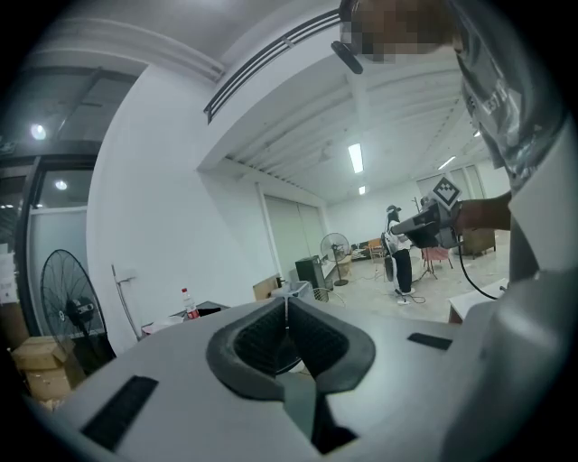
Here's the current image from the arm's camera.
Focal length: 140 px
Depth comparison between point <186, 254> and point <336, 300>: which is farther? Point <336, 300>
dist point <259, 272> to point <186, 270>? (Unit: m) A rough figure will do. ~1.0 m
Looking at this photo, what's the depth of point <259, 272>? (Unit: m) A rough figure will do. ~2.0 m
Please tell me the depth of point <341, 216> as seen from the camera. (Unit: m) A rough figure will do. ~5.3 m
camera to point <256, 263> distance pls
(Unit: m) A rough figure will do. ~2.0 m
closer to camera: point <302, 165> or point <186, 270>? Point <186, 270>
